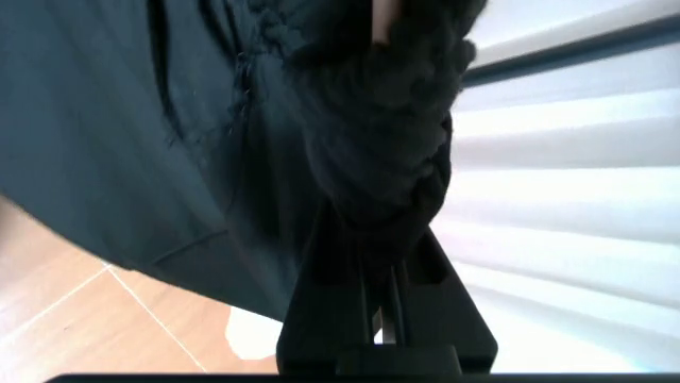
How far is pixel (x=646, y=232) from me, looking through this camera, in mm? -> I'd say 738 millimetres.
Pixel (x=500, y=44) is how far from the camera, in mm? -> Its depth is about 724 millimetres.
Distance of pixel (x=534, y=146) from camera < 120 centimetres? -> Yes
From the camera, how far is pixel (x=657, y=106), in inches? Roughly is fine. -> The depth is 23 inches.
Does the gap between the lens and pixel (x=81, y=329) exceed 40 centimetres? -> Yes
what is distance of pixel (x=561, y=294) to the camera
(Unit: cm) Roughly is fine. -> Roughly 104 centimetres from the viewpoint.
